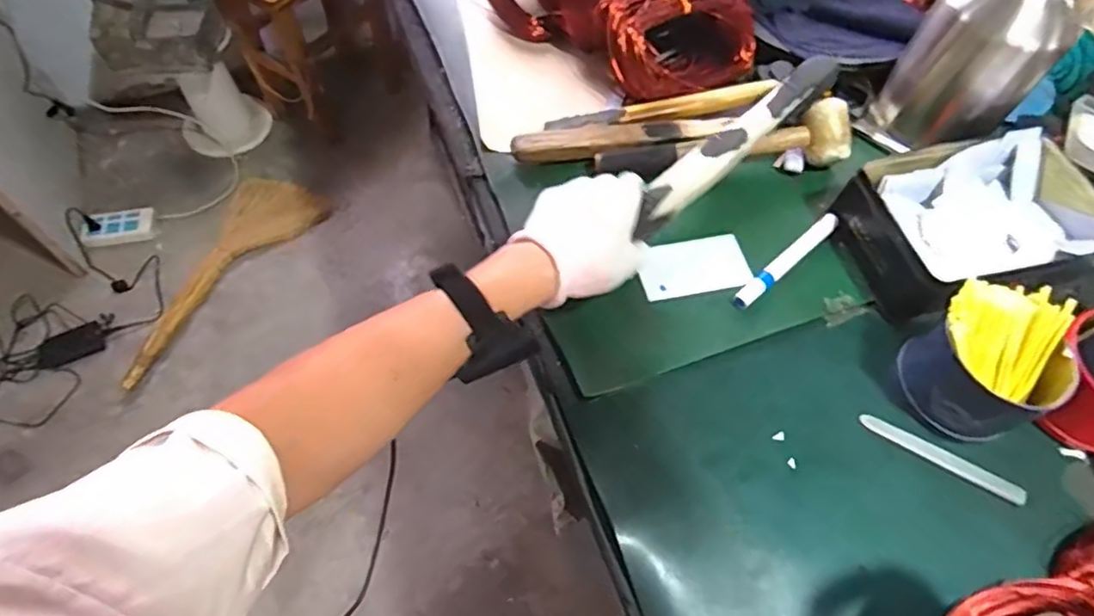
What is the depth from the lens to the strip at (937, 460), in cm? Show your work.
Edges: (858, 416), (1027, 500)
True span across the line of sight: about 15.2 cm
Apparent span = sqrt((1027 - 858)^2 + (500 - 416)^2) = 189 px
Focal length: about 630 px
Distance = focal length * true span / apparent span = 630 * 15.2 / 189 = 50.7 cm
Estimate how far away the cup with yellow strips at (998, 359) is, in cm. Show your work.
Edges: (895, 359), (1077, 360)
True span across the line of sight: about 14.5 cm
Apparent span = sqrt((1077 - 895)^2 + (360 - 359)^2) = 182 px
Distance = focal length * true span / apparent span = 630 * 14.5 / 182 = 50.2 cm
